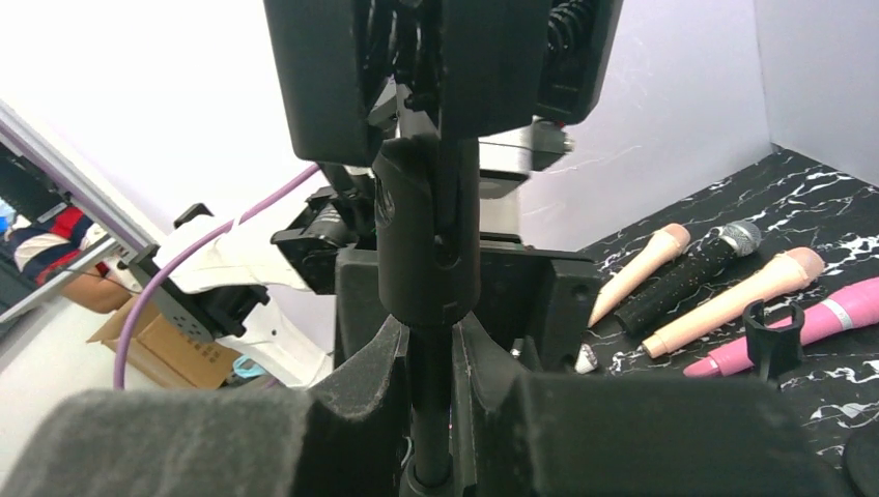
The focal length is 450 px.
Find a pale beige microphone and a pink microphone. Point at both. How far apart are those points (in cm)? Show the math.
Pale beige microphone: pixel (795, 266), depth ≈ 54.9 cm
Pink microphone: pixel (847, 311), depth ≈ 48.8 cm
Offset across the image ≈ 4.8 cm
Depth offset = 54.9 − 48.8 = 6.1 cm
Distance = √(offset across the image² + depth offset²) = √(4.8² + 6.1²) = 7.8 cm
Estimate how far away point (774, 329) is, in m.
0.324
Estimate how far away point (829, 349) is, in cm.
49.8
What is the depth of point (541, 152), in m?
0.159
